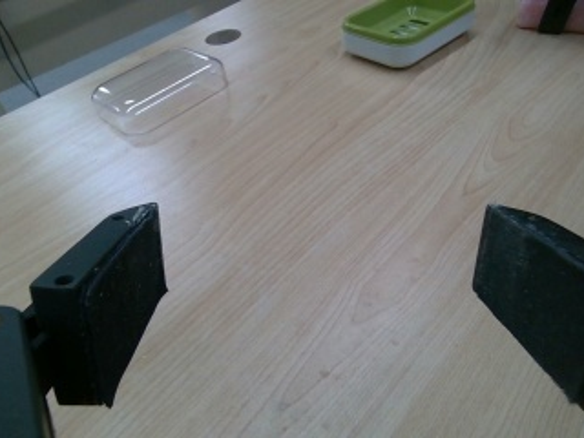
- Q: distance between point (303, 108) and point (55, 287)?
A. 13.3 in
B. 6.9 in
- A
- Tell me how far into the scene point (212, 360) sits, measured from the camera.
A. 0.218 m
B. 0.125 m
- A
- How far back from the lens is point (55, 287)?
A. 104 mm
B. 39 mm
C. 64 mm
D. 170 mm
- C
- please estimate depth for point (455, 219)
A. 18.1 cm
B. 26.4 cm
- B
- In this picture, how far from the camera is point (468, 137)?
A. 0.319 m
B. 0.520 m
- A
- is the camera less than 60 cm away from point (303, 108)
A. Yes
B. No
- A
